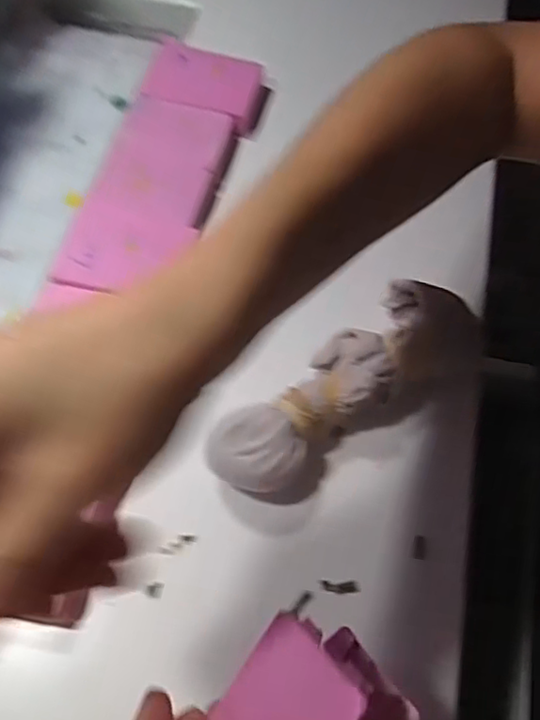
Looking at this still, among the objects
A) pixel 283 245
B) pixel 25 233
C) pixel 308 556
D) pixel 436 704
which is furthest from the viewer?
pixel 25 233

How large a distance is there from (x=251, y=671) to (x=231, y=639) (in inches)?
3.67

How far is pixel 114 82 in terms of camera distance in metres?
0.472

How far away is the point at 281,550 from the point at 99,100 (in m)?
0.343

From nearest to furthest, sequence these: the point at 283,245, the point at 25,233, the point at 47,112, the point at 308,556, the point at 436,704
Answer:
the point at 283,245, the point at 436,704, the point at 308,556, the point at 25,233, the point at 47,112

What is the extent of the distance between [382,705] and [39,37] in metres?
0.518

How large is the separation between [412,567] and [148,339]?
216 millimetres

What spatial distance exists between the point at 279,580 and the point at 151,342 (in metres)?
0.192

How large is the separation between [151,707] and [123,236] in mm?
269

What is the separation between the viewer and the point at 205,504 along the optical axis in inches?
12.53

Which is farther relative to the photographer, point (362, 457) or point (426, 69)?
point (362, 457)

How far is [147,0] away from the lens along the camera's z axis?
0.542 meters

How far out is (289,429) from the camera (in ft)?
1.025

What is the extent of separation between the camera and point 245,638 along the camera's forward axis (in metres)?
0.295

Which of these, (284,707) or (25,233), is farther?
(25,233)

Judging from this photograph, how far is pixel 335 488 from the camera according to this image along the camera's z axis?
33.1cm

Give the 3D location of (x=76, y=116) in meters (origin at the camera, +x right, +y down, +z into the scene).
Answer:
(-0.133, -0.166, 0.454)

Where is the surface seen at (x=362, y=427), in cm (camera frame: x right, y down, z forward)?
(5.3, 3.9, 34.7)

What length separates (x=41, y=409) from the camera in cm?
15.0

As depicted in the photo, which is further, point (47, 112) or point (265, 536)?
point (47, 112)

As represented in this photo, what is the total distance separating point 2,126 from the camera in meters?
0.449

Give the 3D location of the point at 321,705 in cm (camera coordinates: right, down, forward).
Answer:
(1.7, 11.2, 18.9)

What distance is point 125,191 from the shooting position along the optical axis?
0.405m
